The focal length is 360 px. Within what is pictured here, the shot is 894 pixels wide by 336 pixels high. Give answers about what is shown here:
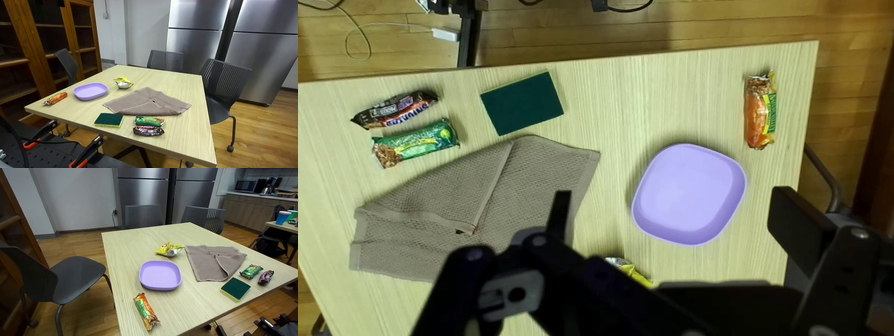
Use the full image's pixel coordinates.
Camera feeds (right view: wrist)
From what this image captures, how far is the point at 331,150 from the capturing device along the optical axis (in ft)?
1.916

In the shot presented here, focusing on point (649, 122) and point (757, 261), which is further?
point (757, 261)

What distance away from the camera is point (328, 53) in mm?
1204

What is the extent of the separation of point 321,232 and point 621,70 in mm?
584

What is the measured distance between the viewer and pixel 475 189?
0.620 meters

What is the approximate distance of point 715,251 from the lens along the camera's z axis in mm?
711

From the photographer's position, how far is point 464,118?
0.578 metres

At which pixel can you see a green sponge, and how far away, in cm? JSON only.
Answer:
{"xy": [521, 103], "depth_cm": 55.7}

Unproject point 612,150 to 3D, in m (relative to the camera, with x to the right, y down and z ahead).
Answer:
(0.028, -0.030, 0.614)

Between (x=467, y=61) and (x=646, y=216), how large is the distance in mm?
848

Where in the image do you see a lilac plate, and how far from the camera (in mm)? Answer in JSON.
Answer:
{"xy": [690, 190], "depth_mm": 652}

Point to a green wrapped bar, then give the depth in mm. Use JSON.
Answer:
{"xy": [417, 144], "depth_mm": 566}

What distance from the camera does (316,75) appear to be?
123.0 centimetres

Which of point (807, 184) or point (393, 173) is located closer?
point (393, 173)

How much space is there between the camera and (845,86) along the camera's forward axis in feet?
4.389

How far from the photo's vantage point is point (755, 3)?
47.47 inches

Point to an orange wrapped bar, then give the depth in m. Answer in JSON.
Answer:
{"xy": [761, 110], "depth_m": 0.573}

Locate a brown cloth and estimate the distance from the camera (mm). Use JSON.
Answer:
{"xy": [530, 186], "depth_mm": 628}

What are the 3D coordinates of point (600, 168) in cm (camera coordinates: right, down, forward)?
(0.8, 0.2, 62.7)

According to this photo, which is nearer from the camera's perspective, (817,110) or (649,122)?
(649,122)

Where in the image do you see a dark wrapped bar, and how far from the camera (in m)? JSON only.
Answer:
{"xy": [396, 109], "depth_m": 0.544}

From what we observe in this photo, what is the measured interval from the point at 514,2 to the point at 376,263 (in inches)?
34.43

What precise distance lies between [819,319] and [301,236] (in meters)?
0.799
